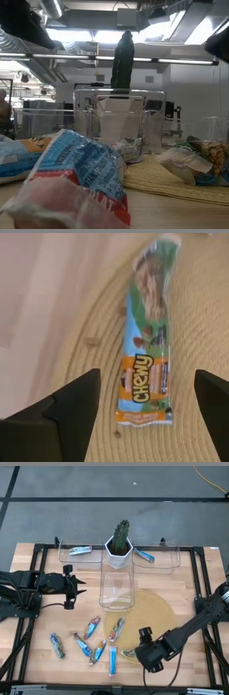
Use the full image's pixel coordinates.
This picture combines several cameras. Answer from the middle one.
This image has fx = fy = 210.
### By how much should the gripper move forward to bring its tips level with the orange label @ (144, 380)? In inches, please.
1.0 inches.

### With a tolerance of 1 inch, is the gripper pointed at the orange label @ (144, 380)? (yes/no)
Yes.

